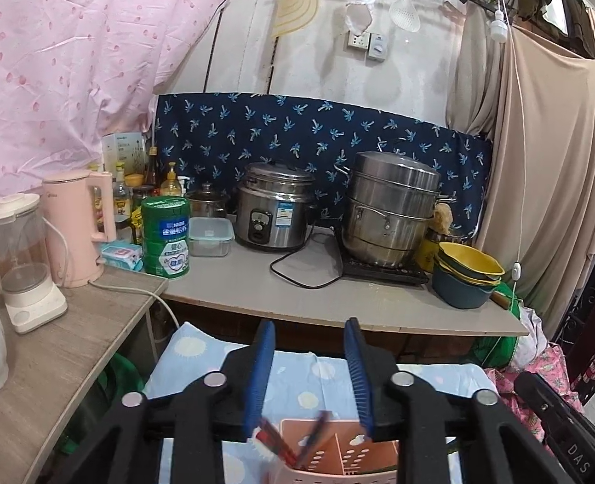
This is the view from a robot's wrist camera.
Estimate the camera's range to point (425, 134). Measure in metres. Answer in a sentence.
Measured from the camera, point (425, 134) is 1.011 metres away.
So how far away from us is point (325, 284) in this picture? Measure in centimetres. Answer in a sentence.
From the lens, point (325, 284) is about 75.8 centimetres away.
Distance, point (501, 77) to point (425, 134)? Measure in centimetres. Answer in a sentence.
The distance from point (501, 77) to point (425, 134) is 47.8 centimetres.
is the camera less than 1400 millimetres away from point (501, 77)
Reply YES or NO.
YES
